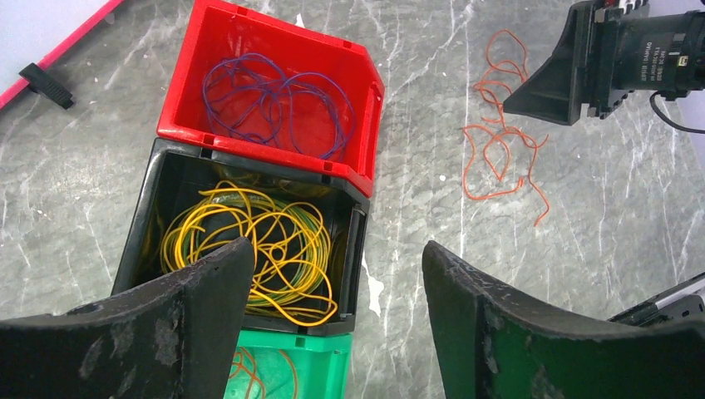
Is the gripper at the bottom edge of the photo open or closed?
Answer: Open
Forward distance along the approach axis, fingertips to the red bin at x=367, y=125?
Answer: Roughly 19.3 cm.
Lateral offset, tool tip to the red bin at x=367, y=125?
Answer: Just about 1.9 cm to the right.
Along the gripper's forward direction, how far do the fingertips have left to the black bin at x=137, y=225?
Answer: 5.2 cm along the approach axis.
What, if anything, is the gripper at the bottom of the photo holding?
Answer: Nothing
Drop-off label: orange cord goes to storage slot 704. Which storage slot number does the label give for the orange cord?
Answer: Slot 704
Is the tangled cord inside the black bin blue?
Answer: No, the cord in the black bin is yellow.
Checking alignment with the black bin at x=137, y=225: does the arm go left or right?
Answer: Left, that's it.
